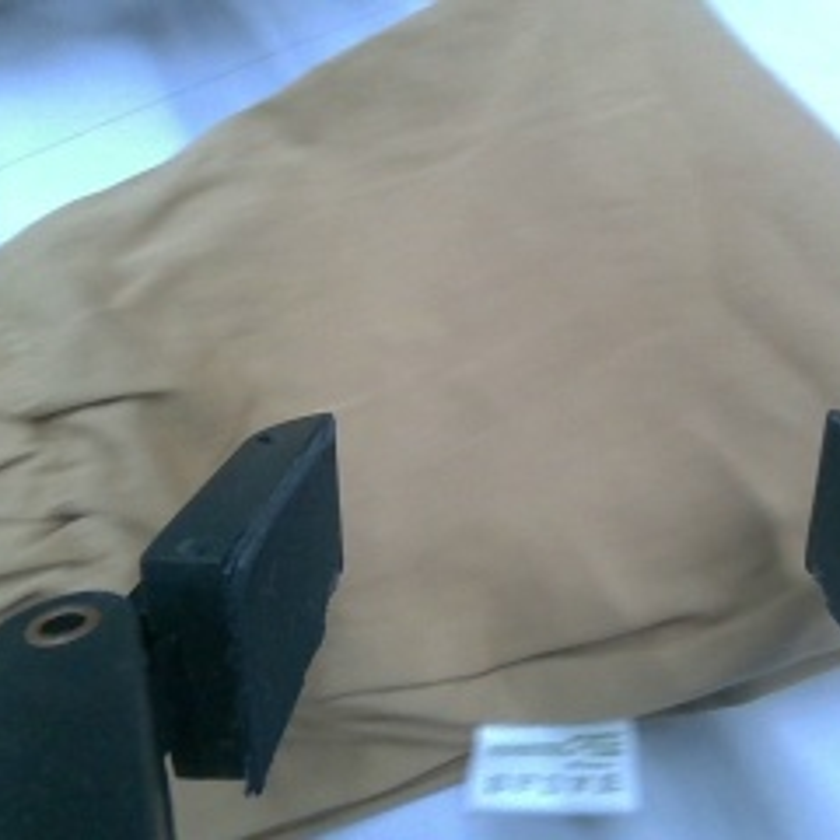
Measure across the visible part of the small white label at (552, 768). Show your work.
Real span ~ 3.0 cm
Endpoints: (470, 768), (635, 768)
Span in the image = 635 - 470 = 165 px
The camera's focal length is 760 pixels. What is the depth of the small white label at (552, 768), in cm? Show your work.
Depth = focal length * real span / span in the image = 760 * 3.0 / 165 = 13.8 cm
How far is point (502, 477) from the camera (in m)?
0.164
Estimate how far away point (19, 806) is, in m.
0.047
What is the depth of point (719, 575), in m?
0.146
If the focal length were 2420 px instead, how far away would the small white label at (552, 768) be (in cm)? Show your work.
Depth = focal length * real span / span in the image = 2420 * 3.0 / 165 = 44.0 cm
